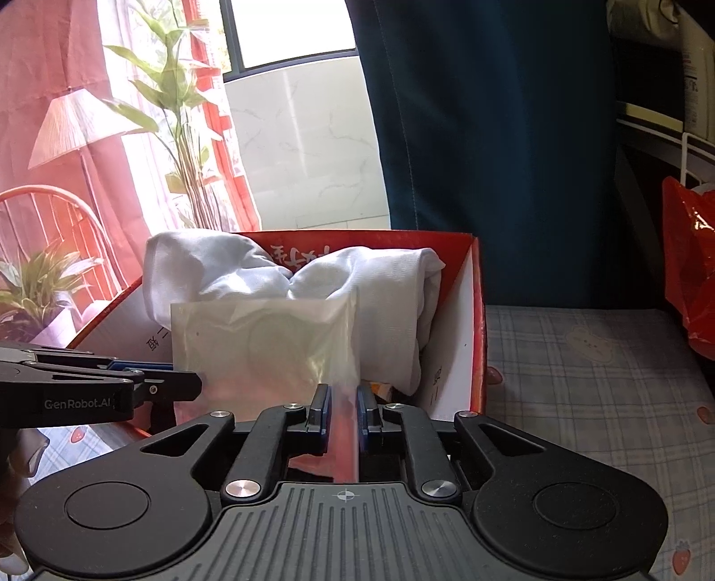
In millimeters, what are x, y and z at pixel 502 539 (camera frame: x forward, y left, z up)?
(40, -26, -37)

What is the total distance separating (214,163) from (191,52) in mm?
339

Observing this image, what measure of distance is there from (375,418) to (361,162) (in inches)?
76.70

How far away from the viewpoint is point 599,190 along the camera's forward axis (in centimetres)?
25.5

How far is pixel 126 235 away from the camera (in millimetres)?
584

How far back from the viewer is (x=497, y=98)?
25.2 centimetres

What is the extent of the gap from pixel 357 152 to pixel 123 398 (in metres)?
1.93

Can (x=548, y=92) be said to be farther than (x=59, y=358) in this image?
Yes

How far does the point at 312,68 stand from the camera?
4.868 feet

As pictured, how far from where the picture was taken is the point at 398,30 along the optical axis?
0.24m

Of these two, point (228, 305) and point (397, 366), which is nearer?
point (228, 305)

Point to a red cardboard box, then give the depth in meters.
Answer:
[476,339], 0.166 meters

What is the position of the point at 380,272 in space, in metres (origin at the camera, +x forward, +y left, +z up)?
(0.226, -0.026, 0.027)

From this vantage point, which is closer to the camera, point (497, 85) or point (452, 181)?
point (497, 85)

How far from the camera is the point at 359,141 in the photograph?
5.711 feet

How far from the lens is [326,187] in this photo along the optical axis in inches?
75.18

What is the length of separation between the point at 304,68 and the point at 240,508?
78.97 inches

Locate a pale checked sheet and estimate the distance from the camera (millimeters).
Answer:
(594,380), 258 millimeters

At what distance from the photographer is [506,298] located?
1.286 ft
